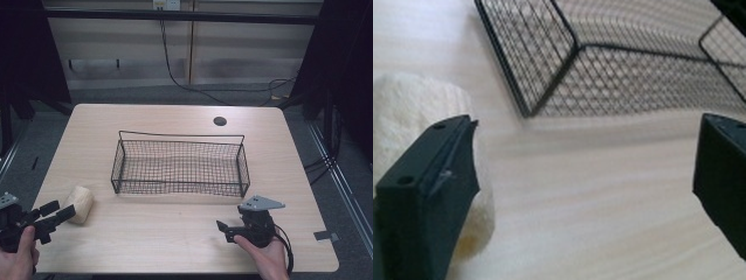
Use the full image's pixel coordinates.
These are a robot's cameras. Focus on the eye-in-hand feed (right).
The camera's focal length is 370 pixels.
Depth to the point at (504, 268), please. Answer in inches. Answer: 7.9 inches.
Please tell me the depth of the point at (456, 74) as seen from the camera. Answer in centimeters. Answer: 27.0 centimeters.
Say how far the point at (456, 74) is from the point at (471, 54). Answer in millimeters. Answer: 30 millimeters.
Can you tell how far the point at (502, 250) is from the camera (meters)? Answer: 0.207 meters.
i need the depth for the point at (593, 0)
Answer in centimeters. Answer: 45.6 centimeters.
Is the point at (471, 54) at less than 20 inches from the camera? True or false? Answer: True.
